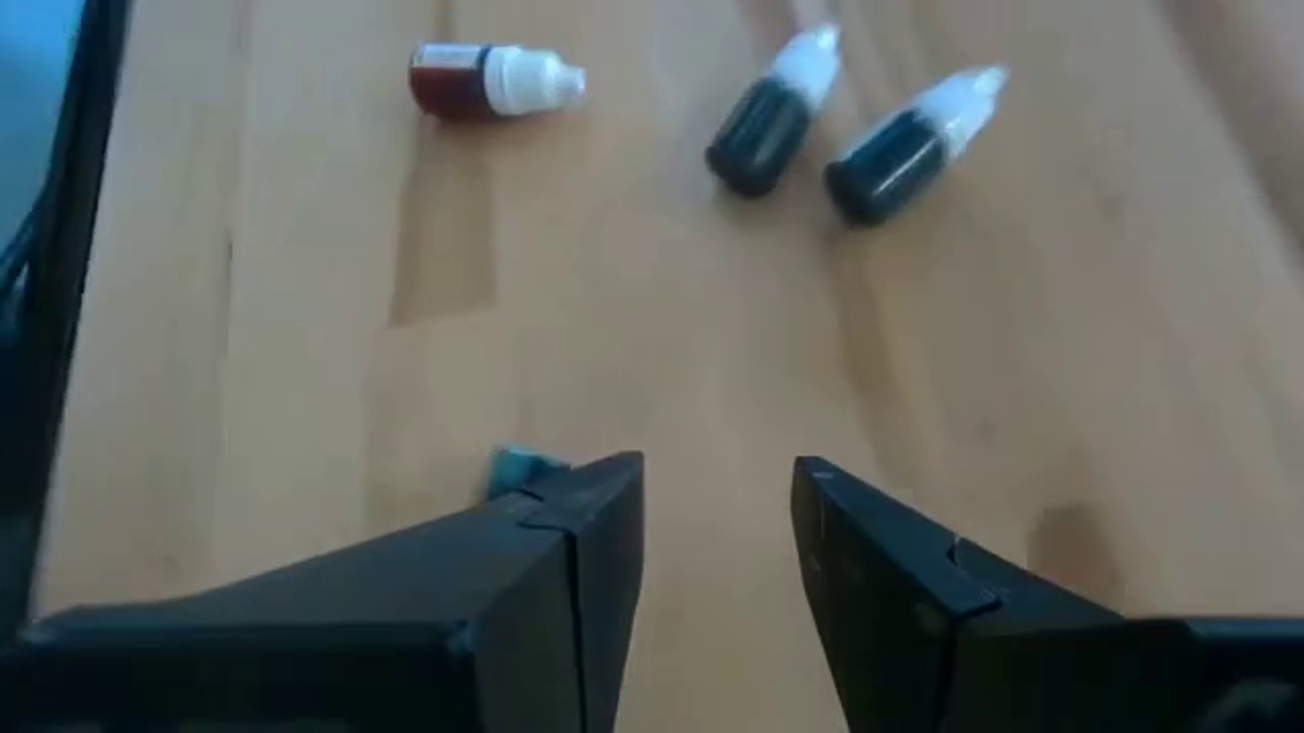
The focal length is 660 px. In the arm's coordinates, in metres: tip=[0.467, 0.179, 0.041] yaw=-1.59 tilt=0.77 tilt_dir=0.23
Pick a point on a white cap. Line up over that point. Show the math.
White cap: pixel (958, 104)
Where the gripper would land: (755, 521)
Gap right in the image ≈ 0.054 m
Gap up in the image ≈ 0.092 m
Image right, in the arm's axes = (cos(yaw), sin(yaw)) = (cos(-1.59), sin(-1.59)) = (-0.019, -1.000)
Image up, in the arm's axes = (-sin(yaw), cos(yaw)) = (1.000, -0.019)
Move = gap right × image right + gap up × image up = 0.054 × (-0.019, -1.000) + 0.092 × (1.000, -0.019) = (0.091, -0.056) m
Goal = tip + move = (0.467, 0.179) + (0.091, -0.056) = (0.558, 0.123) m
Length of the move = √(0.091² + (-0.056)²) = 0.107 m
Already lined up (within 0.02 m)? 0.107 ≥ 0.02, so no
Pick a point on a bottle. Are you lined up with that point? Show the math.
Bottle: pixel (889, 165)
Where the gripper would land: (755, 521)
Gap right in the image ≈ 0.037 m
Gap up in the image ≈ 0.077 m
Image right, in the arm's axes = (cos(yaw), sin(yaw)) = (cos(-1.59), sin(-1.59)) = (-0.019, -1.000)
Image up, in the arm's axes = (-sin(yaw), cos(yaw)) = (1.000, -0.019)
Move = gap right × image right + gap up × image up = 0.037 × (-0.019, -1.000) + 0.077 × (1.000, -0.019) = (0.076, -0.038) m
Goal = tip + move = (0.467, 0.179) + (0.076, -0.038) = (0.543, 0.141) m
Length of the move = √(0.076² + (-0.038)²) = 0.085 m
Lined up (within 0.02 m)? 0.085 ≥ 0.02, so no
